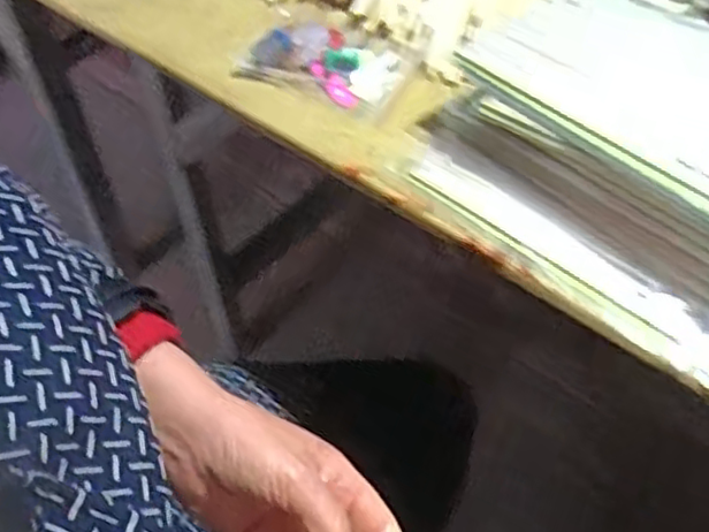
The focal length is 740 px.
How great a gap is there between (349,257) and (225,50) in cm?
77.6

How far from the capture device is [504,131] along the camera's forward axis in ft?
1.427

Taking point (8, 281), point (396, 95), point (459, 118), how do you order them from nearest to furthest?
point (8, 281) < point (459, 118) < point (396, 95)

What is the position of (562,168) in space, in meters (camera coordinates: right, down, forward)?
(0.117, -0.055, 0.417)

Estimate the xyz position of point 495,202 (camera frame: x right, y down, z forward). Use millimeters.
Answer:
(84, -38, 439)

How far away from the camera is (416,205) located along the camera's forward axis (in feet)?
1.443

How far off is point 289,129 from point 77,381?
271 millimetres

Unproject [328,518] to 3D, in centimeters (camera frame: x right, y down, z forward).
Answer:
(-1.3, 12.4, 36.4)

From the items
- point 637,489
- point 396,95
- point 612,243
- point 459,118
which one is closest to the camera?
point 612,243

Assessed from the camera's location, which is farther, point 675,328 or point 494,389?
point 494,389

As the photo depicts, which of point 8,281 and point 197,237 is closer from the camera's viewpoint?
point 8,281

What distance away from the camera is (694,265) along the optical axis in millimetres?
380

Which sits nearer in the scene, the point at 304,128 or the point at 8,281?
the point at 8,281

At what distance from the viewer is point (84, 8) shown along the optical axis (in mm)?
586

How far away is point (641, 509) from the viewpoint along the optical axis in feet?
3.697

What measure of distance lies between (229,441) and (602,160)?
24.4 centimetres

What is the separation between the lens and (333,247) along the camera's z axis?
1294mm

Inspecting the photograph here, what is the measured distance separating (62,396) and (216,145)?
0.701m

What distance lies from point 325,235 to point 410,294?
0.181 m

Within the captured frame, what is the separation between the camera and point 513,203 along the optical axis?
0.437 meters

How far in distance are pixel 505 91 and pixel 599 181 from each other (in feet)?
0.255

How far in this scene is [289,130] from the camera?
1.598 feet

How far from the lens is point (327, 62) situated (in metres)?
0.516
